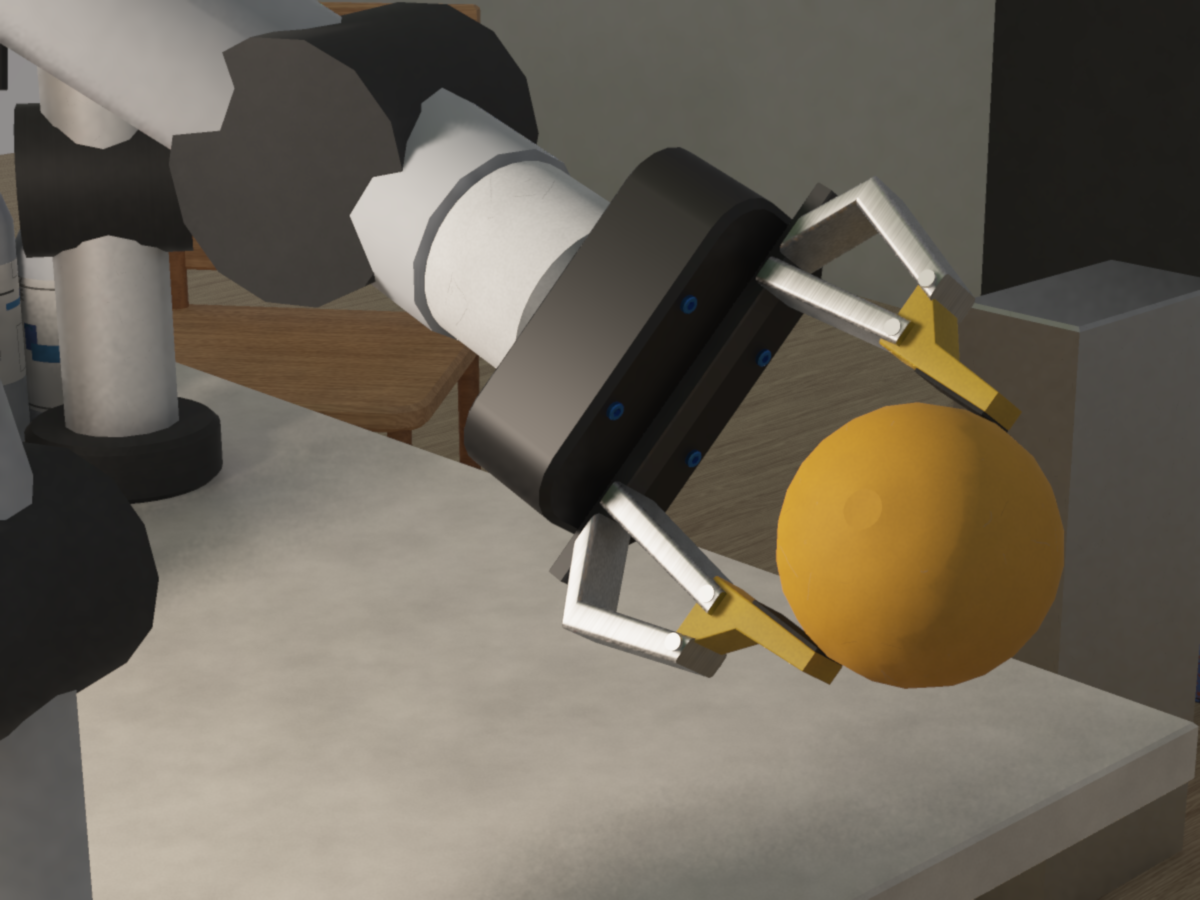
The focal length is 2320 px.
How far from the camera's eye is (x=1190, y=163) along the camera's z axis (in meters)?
2.808

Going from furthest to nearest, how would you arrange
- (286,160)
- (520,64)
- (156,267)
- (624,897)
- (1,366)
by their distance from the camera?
(520,64), (1,366), (156,267), (624,897), (286,160)

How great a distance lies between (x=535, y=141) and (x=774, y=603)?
19.74 inches

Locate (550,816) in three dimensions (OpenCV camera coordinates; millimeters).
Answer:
(-21, 153, 970)

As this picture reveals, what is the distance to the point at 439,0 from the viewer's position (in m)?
5.975

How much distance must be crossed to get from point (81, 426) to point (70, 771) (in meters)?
0.655

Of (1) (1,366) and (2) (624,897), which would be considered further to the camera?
(1) (1,366)

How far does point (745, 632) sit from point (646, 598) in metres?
0.619

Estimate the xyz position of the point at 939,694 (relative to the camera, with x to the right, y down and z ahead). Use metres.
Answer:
(0.159, 0.115, 1.086)

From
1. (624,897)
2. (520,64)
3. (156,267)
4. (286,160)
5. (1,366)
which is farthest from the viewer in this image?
(520,64)

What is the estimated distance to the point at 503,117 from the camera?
2.363ft

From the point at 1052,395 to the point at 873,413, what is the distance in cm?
169.3

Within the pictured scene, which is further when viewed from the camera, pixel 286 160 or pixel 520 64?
pixel 520 64

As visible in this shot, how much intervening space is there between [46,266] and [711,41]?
150.30 inches

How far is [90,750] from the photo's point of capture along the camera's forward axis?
1.031 meters

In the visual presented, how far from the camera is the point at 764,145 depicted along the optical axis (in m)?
5.043

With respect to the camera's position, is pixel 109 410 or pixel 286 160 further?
pixel 109 410

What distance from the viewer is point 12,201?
19.093 ft

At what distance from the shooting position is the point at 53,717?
71.2cm

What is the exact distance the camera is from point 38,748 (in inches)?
27.93

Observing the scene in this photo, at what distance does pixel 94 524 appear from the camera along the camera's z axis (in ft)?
2.353

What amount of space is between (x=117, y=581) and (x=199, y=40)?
169 mm

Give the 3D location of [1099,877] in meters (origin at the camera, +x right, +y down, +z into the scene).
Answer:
(0.524, 0.448, 2.431)
